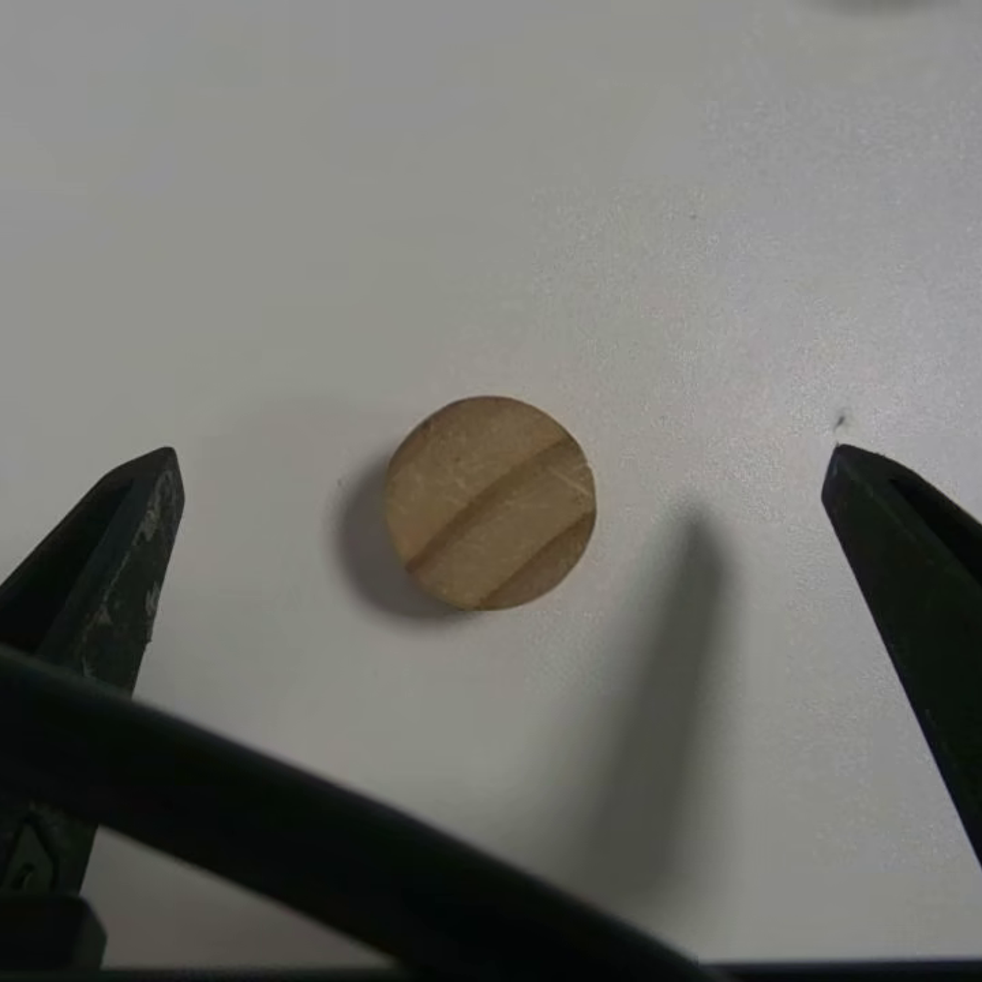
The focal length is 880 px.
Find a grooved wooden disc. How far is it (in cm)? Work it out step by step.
Position in the image: (491, 502)
Endpoints: (389, 542), (587, 463)
Span in pixels = sqrt((587 - 389)**2 + (542 - 463)**2) = 213 px
Actual span ~ 3.2 cm
Depth = focal length * actual span / span in pixels = 880 * 3.2 / 213 = 13.2 cm
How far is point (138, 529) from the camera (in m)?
0.10
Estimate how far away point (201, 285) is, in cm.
15.6
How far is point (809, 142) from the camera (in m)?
0.16
